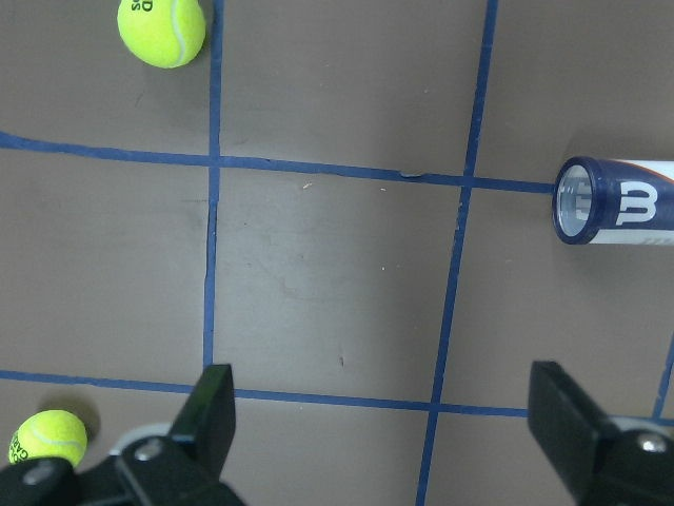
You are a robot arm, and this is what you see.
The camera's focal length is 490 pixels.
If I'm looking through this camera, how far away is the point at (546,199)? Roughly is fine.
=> about 0.47 metres
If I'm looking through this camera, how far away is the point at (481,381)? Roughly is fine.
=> about 0.51 metres
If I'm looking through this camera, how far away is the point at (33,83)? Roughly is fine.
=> about 0.45 metres
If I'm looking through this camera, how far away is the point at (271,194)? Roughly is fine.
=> about 0.47 metres
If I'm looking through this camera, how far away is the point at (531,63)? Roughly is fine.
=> about 0.45 metres
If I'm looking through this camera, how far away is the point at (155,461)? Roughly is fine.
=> about 0.09 metres
